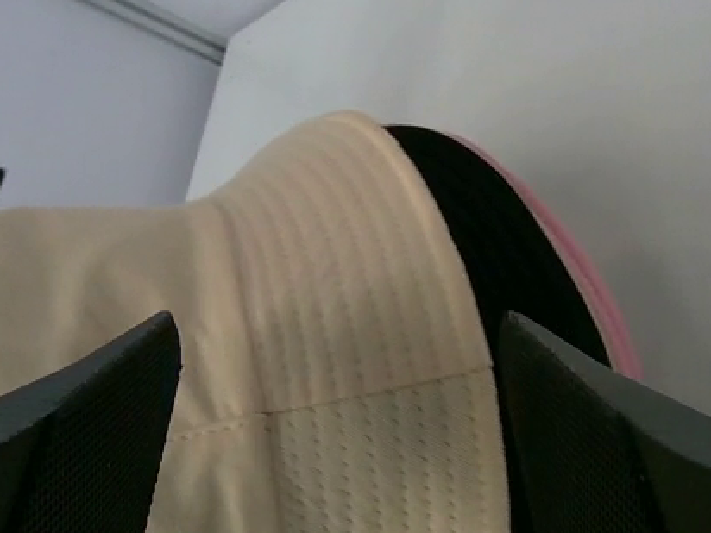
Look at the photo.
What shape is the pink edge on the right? It is a curved, narrow band.
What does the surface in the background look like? A plain, pale grey or whitish surface
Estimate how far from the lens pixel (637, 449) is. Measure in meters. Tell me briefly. 0.081 m.
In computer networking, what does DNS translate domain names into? IP addresses
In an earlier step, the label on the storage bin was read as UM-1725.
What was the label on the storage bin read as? The label on the storage bin was read as UM-1725.
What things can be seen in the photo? Beige stitched fabric, a black layer, a pink edge, gripper fingers
